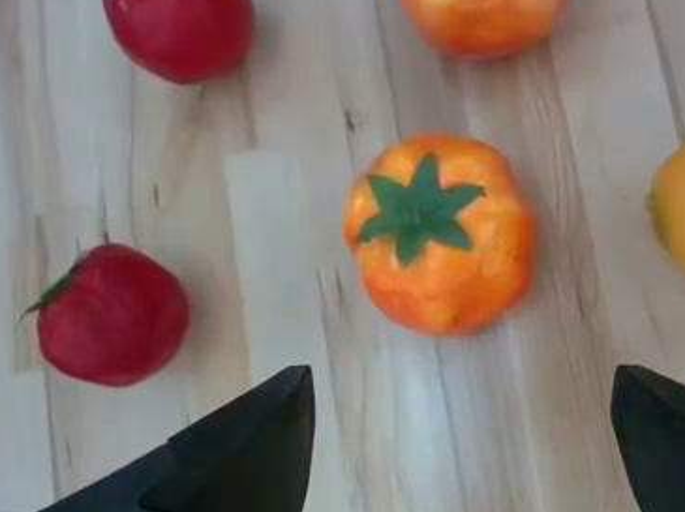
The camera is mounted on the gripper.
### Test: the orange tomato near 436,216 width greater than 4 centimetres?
yes

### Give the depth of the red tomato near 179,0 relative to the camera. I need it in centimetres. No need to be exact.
The depth is 28 centimetres.

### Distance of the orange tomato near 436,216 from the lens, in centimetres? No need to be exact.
Depth: 23 centimetres.

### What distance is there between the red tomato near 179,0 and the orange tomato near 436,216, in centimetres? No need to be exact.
That's roughly 16 centimetres.

